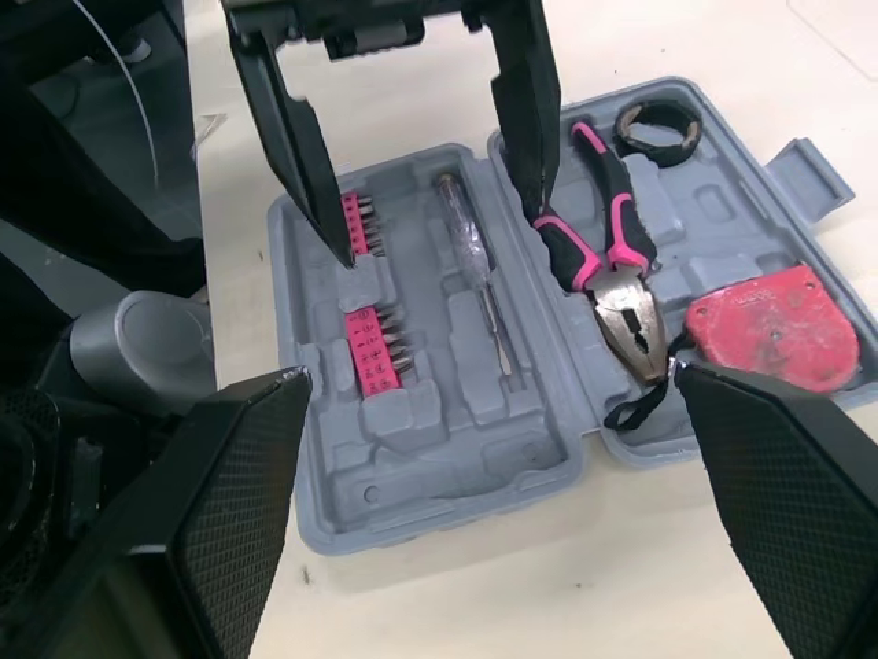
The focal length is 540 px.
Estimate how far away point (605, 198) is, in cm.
27.4
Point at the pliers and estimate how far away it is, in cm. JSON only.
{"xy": [626, 312], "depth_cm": 24.0}
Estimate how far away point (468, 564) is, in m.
0.215
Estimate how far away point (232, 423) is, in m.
0.070
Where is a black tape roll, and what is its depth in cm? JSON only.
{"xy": [672, 116], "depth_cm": 29.7}
